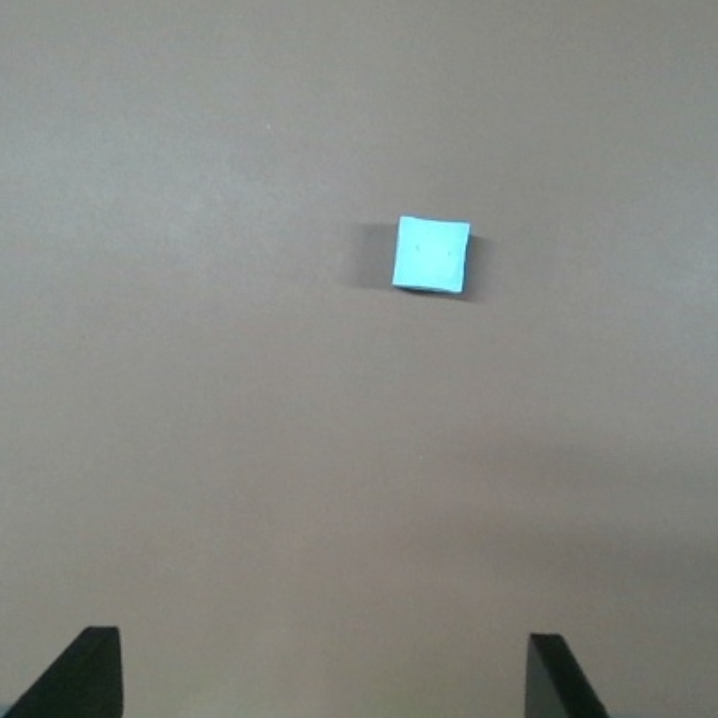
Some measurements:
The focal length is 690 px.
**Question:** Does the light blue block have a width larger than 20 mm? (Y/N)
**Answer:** Y

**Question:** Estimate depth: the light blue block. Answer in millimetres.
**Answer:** Around 600 mm

